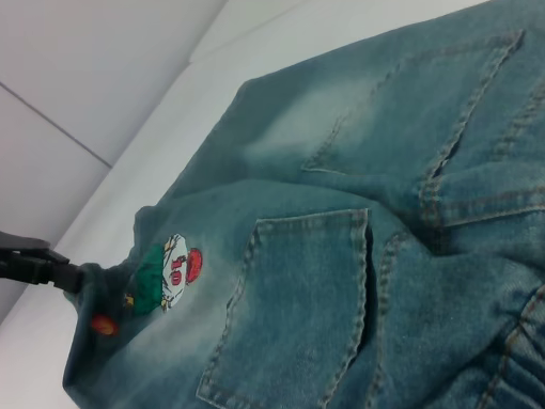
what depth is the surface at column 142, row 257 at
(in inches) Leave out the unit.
22.1

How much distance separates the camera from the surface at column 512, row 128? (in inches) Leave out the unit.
11.8

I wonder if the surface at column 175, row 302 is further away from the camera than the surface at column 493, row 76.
yes

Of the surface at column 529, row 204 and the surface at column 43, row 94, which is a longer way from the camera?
surface at column 43, row 94

